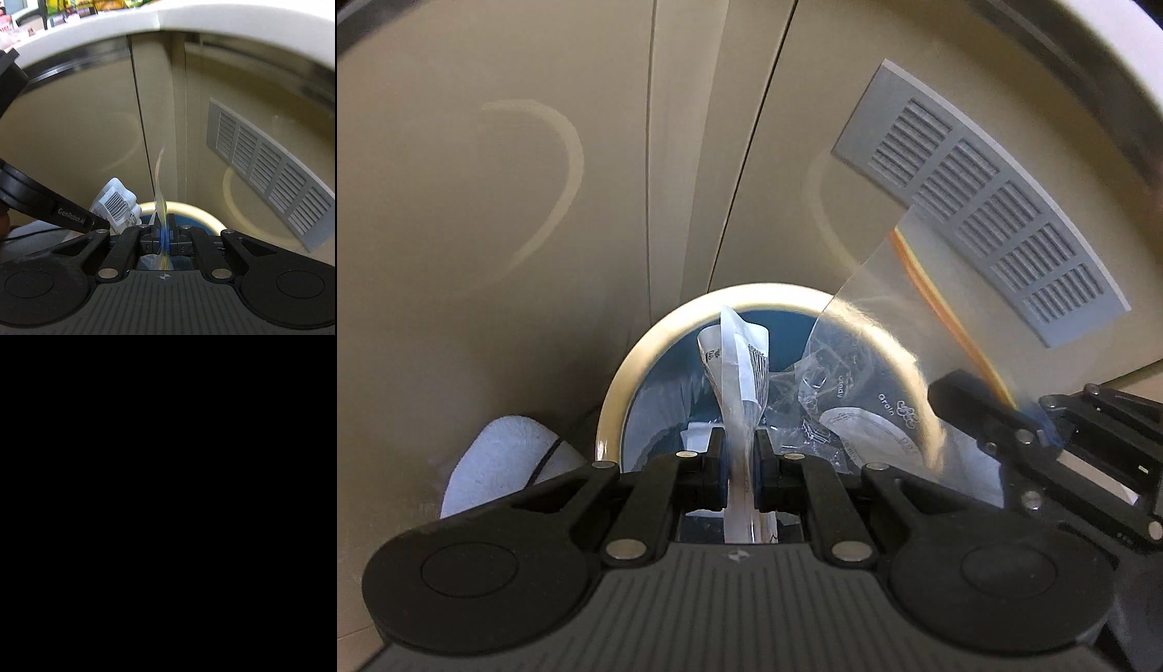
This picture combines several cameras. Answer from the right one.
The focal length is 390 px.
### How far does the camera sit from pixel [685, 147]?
About 0.288 m.

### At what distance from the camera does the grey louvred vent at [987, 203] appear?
About 0.190 m.

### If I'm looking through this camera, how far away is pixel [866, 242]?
About 0.285 m.

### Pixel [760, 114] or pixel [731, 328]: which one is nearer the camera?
Pixel [731, 328].

